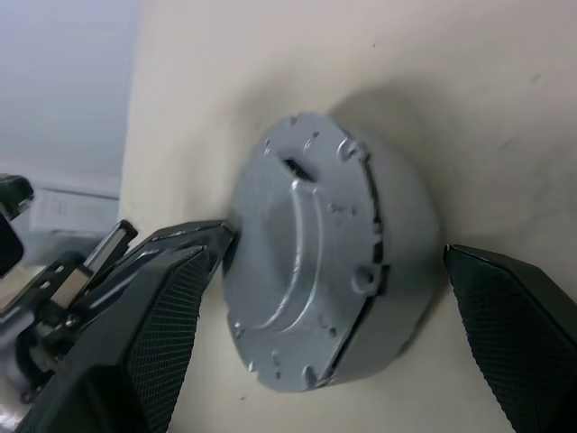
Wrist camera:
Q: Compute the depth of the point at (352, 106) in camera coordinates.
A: Its depth is about 14.2 cm.
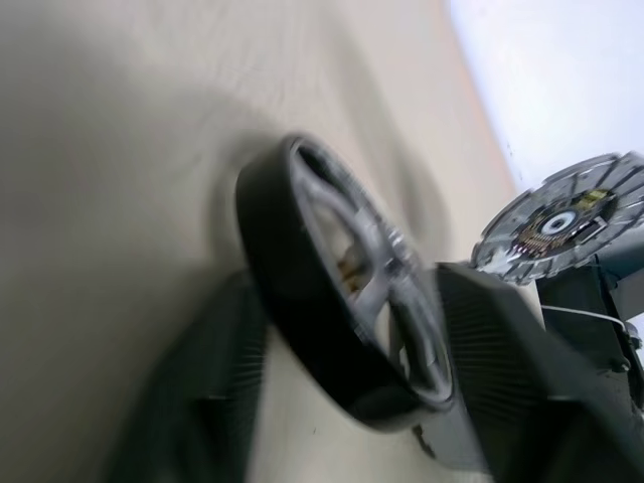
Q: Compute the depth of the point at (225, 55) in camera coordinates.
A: Its depth is about 11.8 cm.
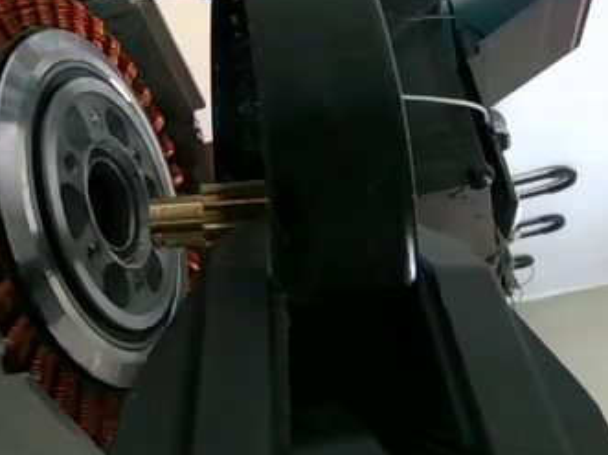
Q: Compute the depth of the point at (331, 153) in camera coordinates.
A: Its depth is about 7.2 cm.
